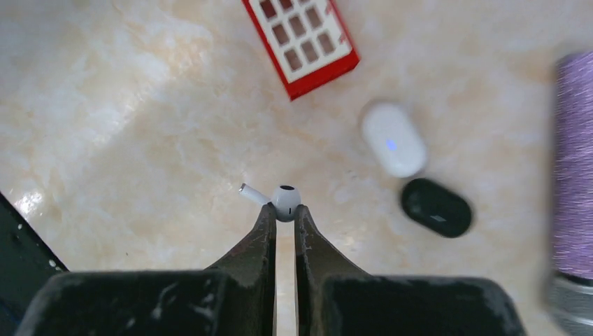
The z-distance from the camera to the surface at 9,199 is 276 millimeters.
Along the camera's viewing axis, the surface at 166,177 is 274 millimeters out.
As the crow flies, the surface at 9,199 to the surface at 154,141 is 147 millimeters.
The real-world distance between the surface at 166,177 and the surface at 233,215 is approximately 70 millimeters.
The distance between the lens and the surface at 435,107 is 269 millimeters.
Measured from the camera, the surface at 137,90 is 269 millimeters away.
